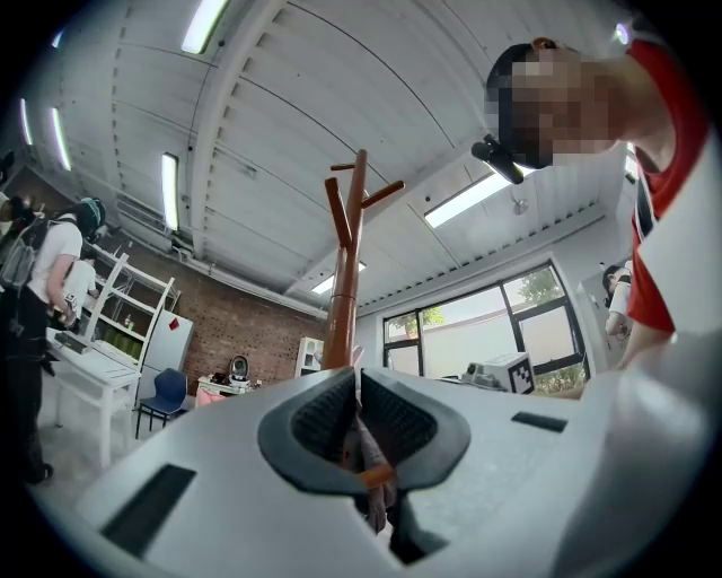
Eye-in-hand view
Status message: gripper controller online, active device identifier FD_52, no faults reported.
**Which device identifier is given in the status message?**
FD_52

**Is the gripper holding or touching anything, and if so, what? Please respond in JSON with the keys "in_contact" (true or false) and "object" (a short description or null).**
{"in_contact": true, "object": "brown wooden stand with a post and pegs"}

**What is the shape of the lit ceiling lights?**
Long, narrow rectangles

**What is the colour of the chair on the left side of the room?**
The chair is dark blue.

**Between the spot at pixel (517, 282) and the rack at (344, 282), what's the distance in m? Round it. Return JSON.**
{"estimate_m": 3.4}

